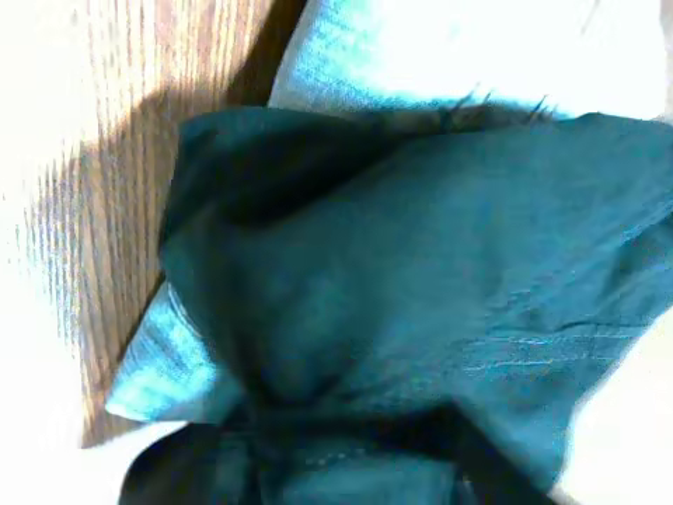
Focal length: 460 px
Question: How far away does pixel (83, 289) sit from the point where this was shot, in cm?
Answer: That's 14.3 centimeters.

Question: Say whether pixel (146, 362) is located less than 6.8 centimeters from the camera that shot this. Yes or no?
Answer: No.

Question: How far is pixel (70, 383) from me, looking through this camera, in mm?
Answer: Approximately 165 millimeters.

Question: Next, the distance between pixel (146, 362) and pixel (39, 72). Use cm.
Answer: My estimate is 10.1 centimeters.

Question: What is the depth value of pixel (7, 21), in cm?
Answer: Pixel (7, 21) sits about 8.9 centimeters away.

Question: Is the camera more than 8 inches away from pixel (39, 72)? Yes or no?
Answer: No.

